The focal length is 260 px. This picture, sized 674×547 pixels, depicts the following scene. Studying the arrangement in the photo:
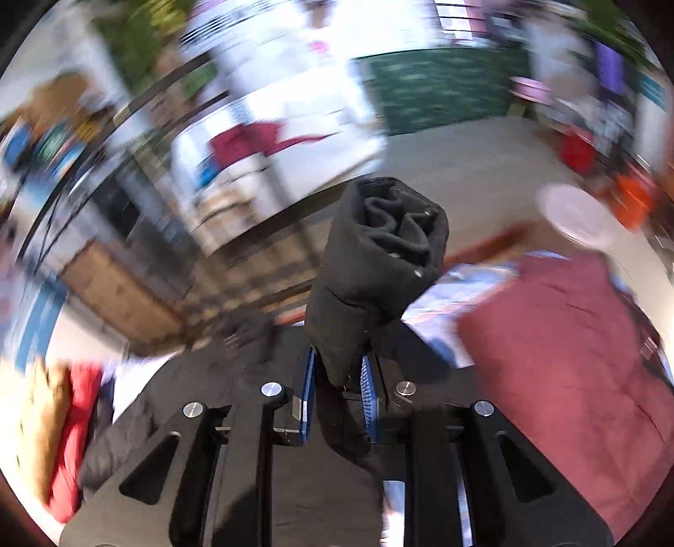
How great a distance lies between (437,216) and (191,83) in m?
2.492

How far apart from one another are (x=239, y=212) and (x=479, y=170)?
142.2 centimetres

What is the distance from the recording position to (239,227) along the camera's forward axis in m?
1.267

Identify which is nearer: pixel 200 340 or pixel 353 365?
pixel 353 365

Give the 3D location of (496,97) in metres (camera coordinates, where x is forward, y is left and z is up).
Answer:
(1.687, -1.549, 1.716)

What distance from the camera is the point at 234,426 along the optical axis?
6.1cm

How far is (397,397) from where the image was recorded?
0.072 meters

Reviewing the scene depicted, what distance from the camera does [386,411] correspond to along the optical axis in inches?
2.73

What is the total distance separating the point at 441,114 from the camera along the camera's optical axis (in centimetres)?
182.4

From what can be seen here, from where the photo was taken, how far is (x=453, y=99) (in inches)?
67.61

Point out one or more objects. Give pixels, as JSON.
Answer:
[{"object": "maroon garment", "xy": [568, 349]}]

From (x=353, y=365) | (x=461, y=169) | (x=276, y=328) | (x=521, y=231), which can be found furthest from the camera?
(x=461, y=169)

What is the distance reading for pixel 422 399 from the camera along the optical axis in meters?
0.069

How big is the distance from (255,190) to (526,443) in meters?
1.302

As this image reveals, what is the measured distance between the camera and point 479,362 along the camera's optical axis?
0.300 m

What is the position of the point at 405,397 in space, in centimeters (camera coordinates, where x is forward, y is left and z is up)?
(7.1, -2.2, -3.6)

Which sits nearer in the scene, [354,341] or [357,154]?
[354,341]
